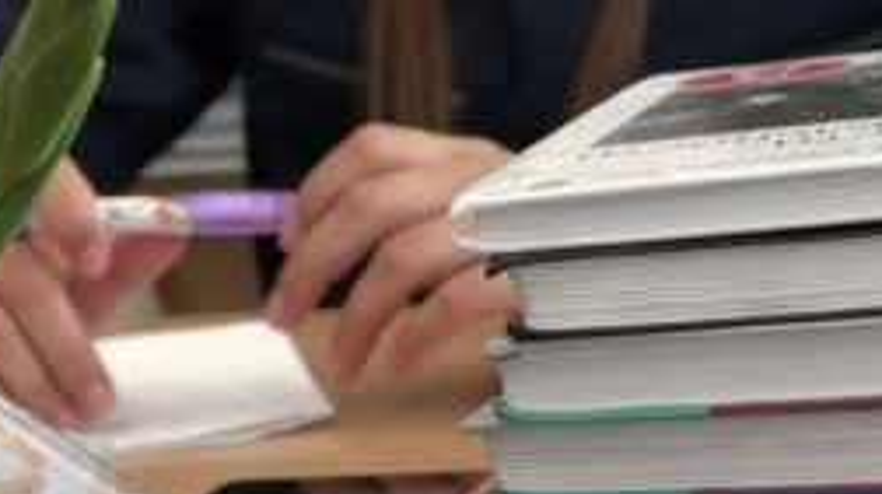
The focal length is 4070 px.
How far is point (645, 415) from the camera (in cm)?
96.4
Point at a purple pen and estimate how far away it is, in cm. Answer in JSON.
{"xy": [187, 215], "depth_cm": 140.1}
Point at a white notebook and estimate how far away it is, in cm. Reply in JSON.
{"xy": [204, 390], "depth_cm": 137.9}
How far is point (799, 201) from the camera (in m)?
0.940
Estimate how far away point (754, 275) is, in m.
0.947
